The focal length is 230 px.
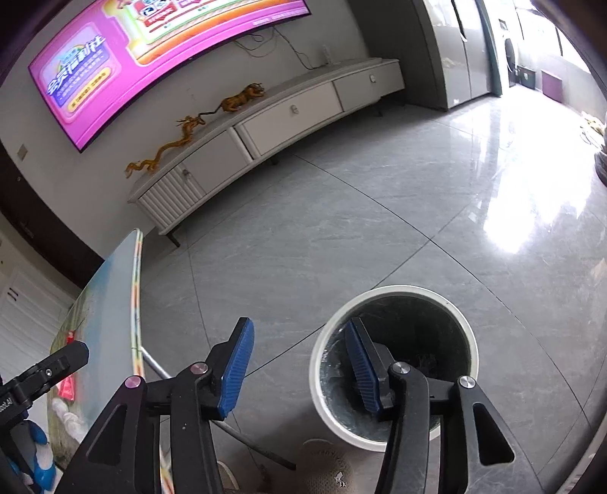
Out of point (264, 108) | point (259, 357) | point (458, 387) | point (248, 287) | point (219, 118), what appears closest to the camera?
point (458, 387)

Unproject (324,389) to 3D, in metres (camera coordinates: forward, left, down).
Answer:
(0.309, -0.036, 0.183)

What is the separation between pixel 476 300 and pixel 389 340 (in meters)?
0.324

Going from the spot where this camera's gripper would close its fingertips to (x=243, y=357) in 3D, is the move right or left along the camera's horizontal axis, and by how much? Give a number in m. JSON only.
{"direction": "left", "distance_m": 0.026}

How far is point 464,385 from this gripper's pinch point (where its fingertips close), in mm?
91

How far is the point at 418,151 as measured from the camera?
3.018 ft

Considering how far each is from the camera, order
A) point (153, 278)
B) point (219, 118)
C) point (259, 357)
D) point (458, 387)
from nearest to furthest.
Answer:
point (458, 387)
point (259, 357)
point (219, 118)
point (153, 278)

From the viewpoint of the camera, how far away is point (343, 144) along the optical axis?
115.0cm

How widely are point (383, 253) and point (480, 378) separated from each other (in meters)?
0.475

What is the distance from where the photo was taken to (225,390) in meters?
0.069

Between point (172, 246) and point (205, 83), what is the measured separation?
0.960 metres

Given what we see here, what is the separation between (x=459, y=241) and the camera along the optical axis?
24.19 inches

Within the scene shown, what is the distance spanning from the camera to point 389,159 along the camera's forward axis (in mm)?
954

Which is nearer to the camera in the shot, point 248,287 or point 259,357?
point 259,357

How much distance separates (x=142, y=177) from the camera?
1018 mm

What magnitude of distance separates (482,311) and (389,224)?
42.3 cm

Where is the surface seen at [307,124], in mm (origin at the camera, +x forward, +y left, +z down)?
(1102, -41, -754)

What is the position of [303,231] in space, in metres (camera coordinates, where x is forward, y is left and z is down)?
(0.876, -0.013, -0.123)

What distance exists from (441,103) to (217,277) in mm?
1650

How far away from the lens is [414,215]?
0.733 metres

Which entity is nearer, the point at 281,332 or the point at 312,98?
the point at 281,332

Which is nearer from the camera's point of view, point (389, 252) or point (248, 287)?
point (389, 252)

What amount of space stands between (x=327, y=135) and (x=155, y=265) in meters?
1.296

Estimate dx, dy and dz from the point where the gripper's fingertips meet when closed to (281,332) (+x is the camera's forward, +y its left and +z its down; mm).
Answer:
(542, 55, 163)

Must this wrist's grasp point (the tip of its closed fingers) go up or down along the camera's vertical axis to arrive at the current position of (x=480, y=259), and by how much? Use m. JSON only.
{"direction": "up", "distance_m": 0.053}

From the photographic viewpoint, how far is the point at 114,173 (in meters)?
0.951

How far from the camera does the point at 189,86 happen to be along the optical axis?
879mm
